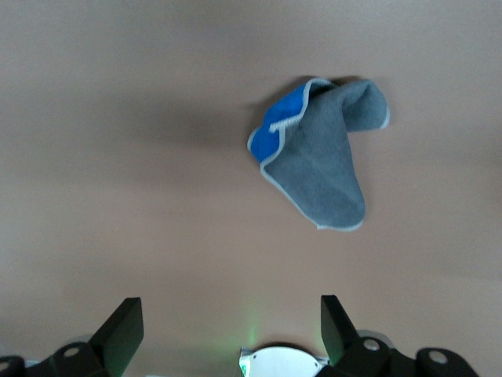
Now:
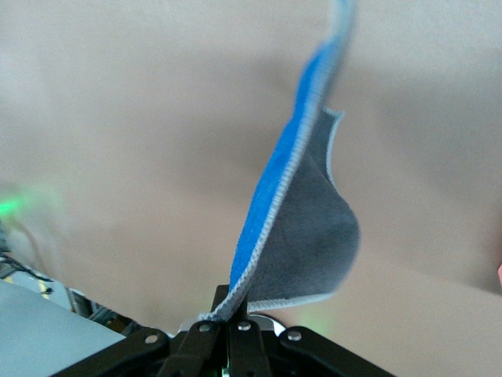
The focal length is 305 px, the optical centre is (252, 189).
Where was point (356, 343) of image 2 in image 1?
hidden
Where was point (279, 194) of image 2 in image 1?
moved
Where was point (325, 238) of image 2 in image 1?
moved
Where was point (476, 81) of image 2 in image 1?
out of view
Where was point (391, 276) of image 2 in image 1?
[429, 287]
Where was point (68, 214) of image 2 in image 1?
out of view
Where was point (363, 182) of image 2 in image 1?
[399, 197]
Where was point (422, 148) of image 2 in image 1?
[477, 149]
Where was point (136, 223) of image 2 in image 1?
[96, 282]
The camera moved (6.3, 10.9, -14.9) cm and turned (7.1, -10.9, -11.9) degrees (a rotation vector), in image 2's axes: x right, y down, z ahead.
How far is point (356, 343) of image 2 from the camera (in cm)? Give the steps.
Same point in image 1: hidden, so can't triangulate
Estimated depth ≈ 61.9 cm
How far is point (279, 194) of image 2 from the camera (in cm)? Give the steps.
Same point in image 1: it moved, so can't triangulate
Estimated depth ≈ 16.6 cm
